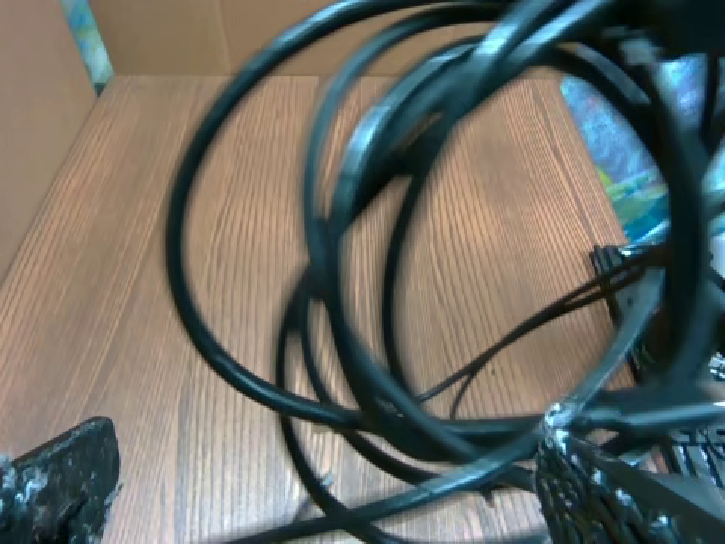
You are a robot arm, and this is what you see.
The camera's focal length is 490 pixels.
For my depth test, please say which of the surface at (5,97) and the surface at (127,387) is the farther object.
That's the surface at (5,97).
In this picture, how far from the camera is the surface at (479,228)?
The surface at (479,228) sits about 67 centimeters away.
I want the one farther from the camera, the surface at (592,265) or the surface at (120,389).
The surface at (592,265), I'd say.
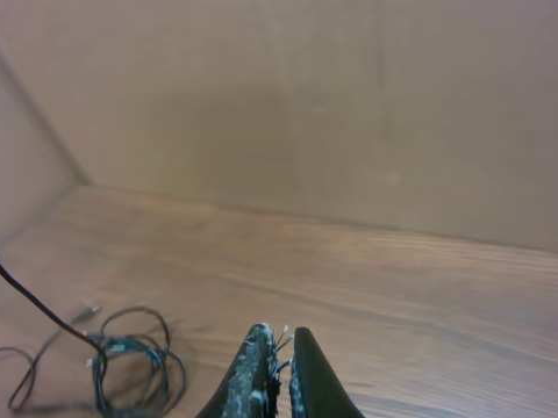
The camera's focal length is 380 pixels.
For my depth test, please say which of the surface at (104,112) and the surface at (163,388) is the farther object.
That's the surface at (104,112).
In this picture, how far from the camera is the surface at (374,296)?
The surface at (374,296) sits about 54 centimeters away.
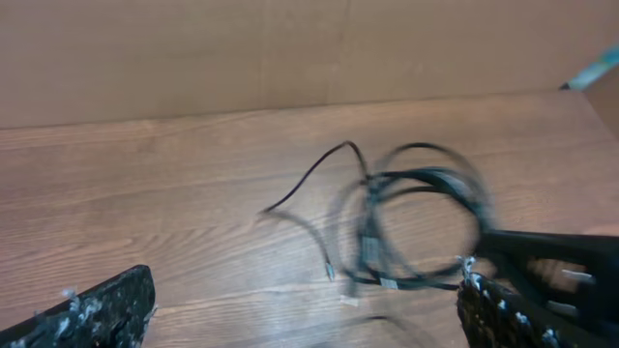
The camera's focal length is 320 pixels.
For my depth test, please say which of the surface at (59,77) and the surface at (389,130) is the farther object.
That's the surface at (389,130).
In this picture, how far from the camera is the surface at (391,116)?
The surface at (391,116) sits about 74 centimeters away.
